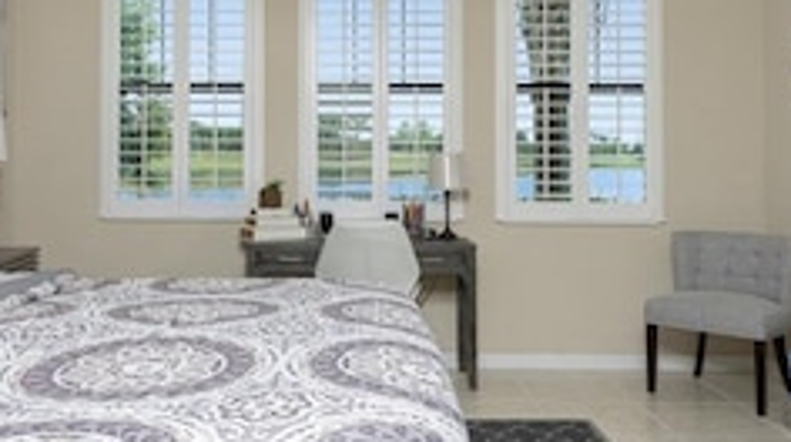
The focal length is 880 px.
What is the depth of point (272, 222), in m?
4.824
